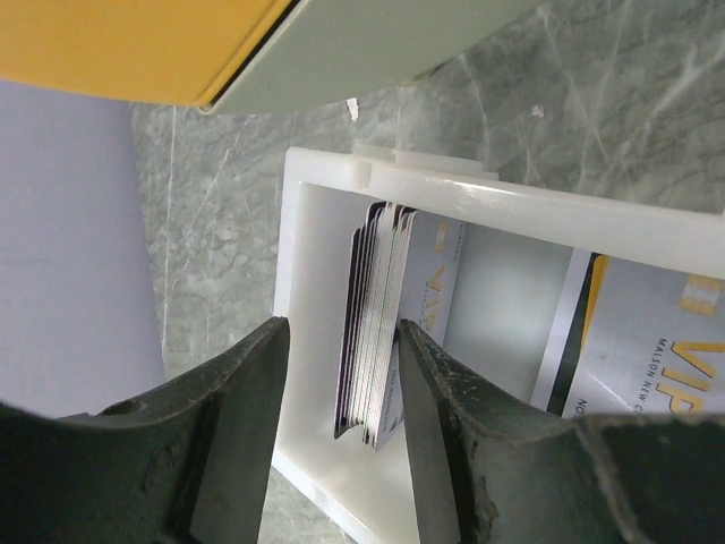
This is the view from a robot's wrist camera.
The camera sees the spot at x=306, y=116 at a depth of 0.250 m.
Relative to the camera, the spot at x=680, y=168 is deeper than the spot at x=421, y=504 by 0.039 m.
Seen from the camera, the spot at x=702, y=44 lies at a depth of 0.131 m.
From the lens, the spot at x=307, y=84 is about 0.140 m away.
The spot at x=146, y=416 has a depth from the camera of 0.069 m.
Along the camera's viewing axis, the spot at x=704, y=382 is 0.131 m out.
